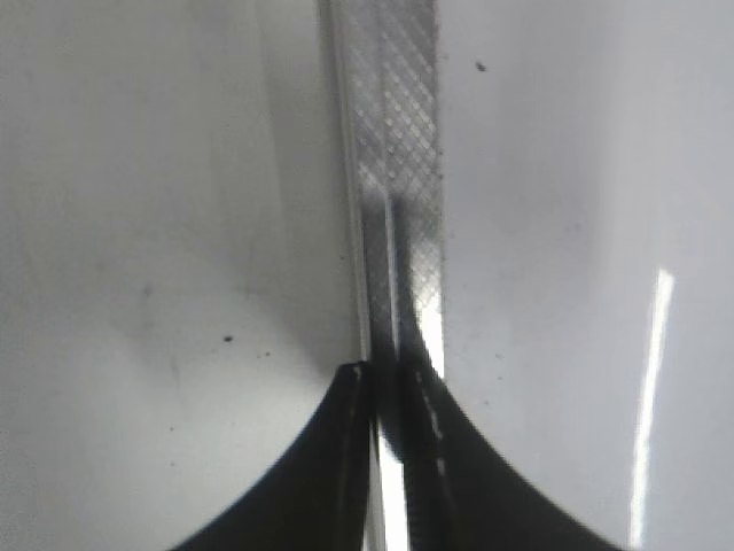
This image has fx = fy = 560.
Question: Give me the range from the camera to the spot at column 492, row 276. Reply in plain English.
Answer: 12.2 centimetres.

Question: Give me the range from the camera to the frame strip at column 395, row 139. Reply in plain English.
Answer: 10.5 centimetres.

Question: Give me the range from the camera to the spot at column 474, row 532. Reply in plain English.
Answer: 6.4 centimetres.

